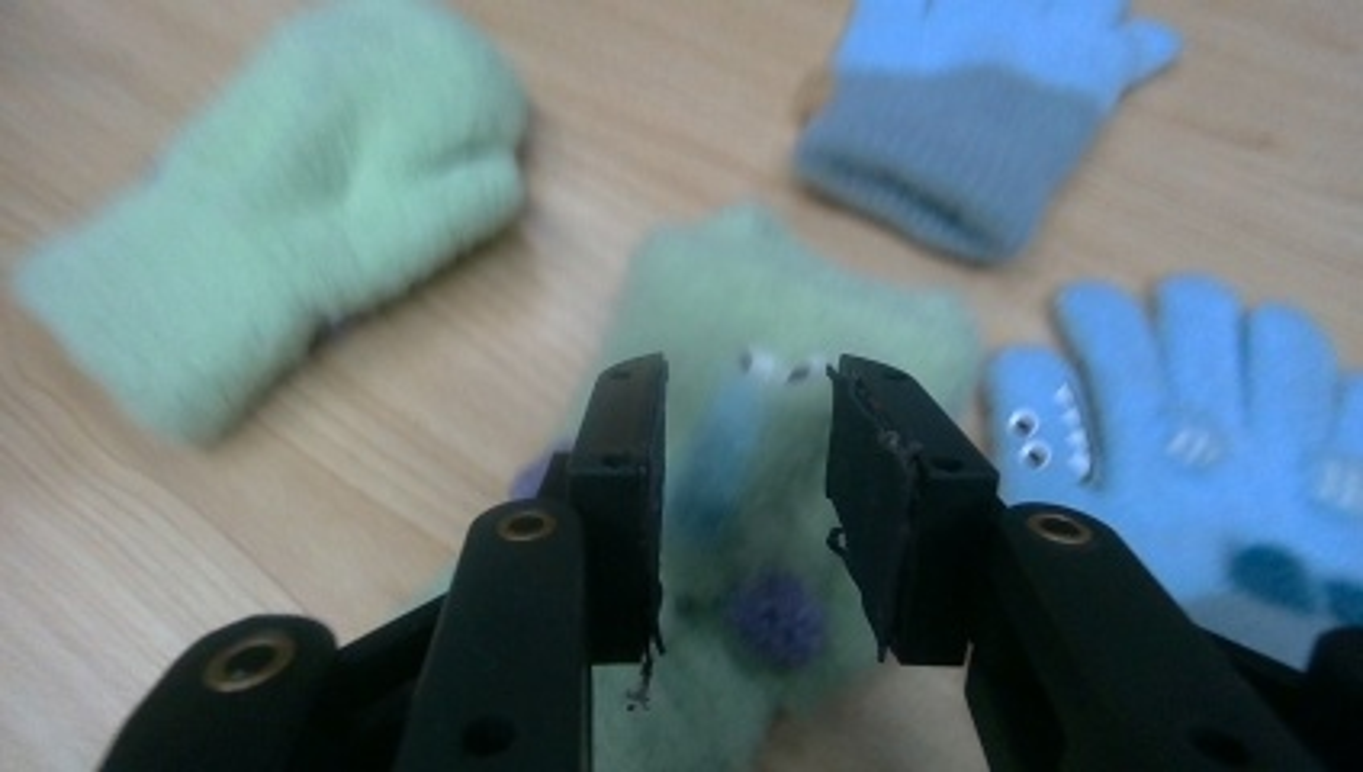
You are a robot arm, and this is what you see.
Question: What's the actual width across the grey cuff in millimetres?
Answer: ~58 millimetres

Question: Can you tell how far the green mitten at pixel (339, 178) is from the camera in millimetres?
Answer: ~151 millimetres

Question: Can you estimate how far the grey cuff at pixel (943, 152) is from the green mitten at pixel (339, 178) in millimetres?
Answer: ~136 millimetres

